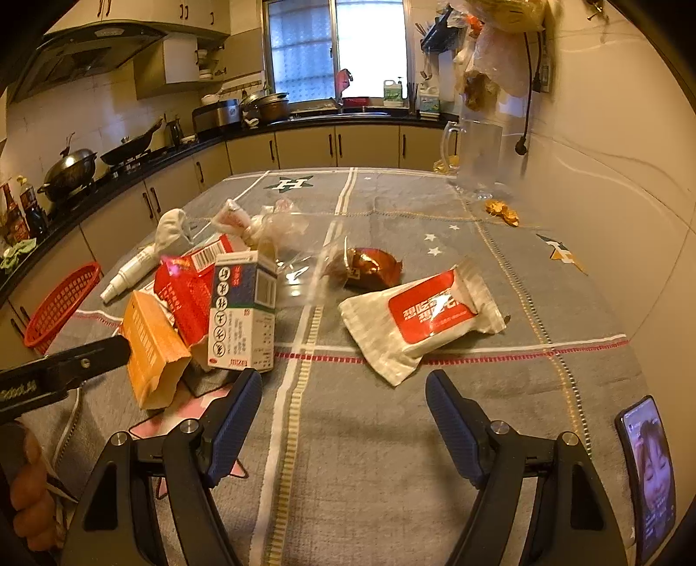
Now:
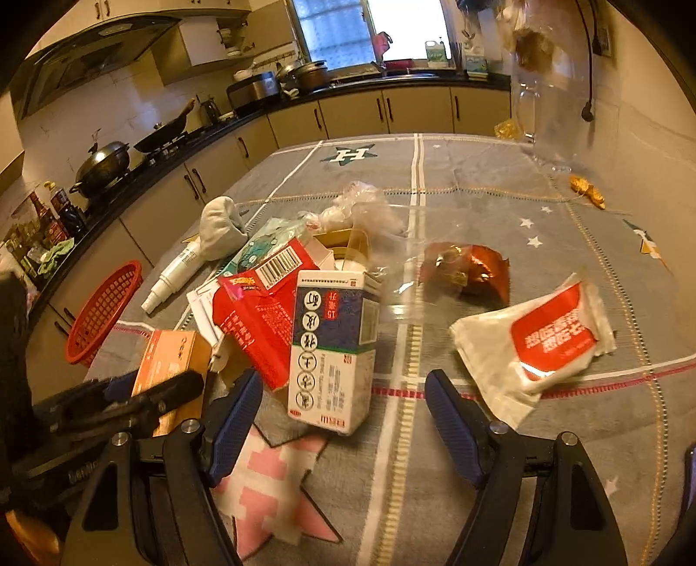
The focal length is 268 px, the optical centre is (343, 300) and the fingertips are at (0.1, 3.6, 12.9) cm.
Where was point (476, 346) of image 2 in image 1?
[361, 319]
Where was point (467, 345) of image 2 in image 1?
[353, 317]
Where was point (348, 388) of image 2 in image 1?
[248, 334]
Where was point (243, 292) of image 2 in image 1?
[179, 271]
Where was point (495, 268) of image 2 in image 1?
[386, 265]
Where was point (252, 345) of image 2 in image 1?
[179, 310]
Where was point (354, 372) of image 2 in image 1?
[252, 322]
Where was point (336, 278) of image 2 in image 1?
[241, 256]
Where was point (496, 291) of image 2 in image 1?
[385, 282]
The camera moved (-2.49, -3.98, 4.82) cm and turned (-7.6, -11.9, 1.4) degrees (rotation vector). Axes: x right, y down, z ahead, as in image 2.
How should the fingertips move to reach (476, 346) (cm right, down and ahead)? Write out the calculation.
Match in image 1: (361, 319)
Lens distortion: too large to triangulate
Depth by eye ≈ 13.9 cm
Right of the camera ≈ 7.7 cm
Down from the camera ≈ 2.7 cm
From the fingertips = (right, down, depth) − fingertips = (7.7, 2.7, 13.9) − (0.1, 3.6, 12.9) = (7.6, -0.9, 1.0) cm
Between the fingers? no
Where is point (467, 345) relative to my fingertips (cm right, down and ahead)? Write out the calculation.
Match in image 1: (353, 317)
Lens distortion: small
With the camera's turn undone = (353, 317) rotated by (7.6, 11.9, -1.4) degrees = (410, 280)
Parallax in y = 280 − 345 = -65 px
Pixels from centre = 280 − 300 = -20 px
Depth = (focal length × move down − pixels from centre × move ahead) ÷ parallax = (268 × (-3.98) − (-20) × 4.82) ÷ (-65) = (-1066.64 − (-96.4)) ÷ (-65) = -970.24 ÷ (-65) = 14.9 cm
Right of the camera ≈ 7.5 cm
Down from the camera ≈ 2.7 cm
From the fingertips = (right, down, depth) − fingertips = (7.5, 2.7, 14.9) − (0.1, 3.6, 12.9) = (7.4, -0.9, 2.0) cm
Between the fingers? no
